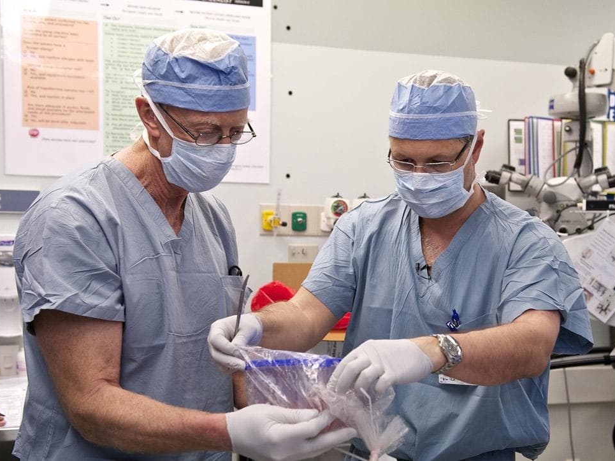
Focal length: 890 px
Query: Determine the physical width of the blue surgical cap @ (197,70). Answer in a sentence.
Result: For the blue surgical cap @ (197,70), the width is 0.18m.
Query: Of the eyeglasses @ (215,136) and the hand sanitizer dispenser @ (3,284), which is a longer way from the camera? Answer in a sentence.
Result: Of the eyeglasses @ (215,136) and the hand sanitizer dispenser @ (3,284), the camera is farther from the hand sanitizer dispenser.
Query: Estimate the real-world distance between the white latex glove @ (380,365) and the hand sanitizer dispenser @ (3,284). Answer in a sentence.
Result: The actual distance between the white latex glove @ (380,365) and the hand sanitizer dispenser @ (3,284) is close to 1.69m.
